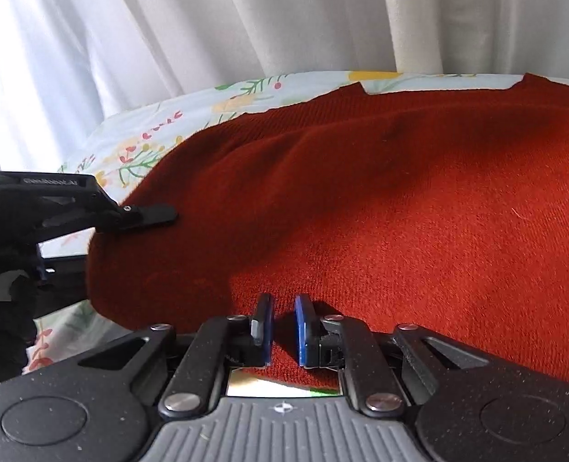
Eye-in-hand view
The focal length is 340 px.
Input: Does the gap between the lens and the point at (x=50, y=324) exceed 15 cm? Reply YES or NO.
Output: YES
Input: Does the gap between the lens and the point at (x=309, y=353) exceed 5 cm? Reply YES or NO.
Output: YES
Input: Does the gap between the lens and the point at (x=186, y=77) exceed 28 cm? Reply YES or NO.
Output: YES
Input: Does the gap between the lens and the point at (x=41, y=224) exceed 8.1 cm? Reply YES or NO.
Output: YES
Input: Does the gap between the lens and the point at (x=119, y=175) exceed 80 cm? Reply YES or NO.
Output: NO
